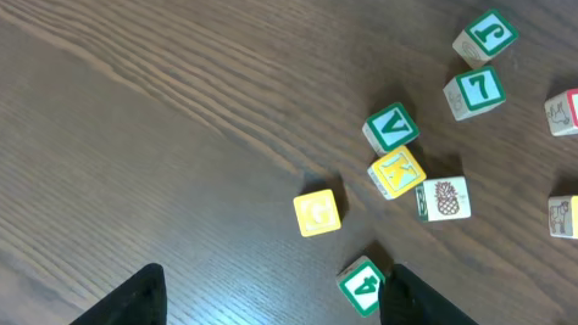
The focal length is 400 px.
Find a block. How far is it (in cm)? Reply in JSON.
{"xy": [390, 129], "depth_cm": 29.9}
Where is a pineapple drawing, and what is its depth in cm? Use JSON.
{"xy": [446, 201], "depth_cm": 28.6}
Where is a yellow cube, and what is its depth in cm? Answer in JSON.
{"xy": [313, 206], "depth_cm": 29.8}
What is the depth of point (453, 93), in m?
0.314
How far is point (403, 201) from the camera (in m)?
0.319
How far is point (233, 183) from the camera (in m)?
0.338
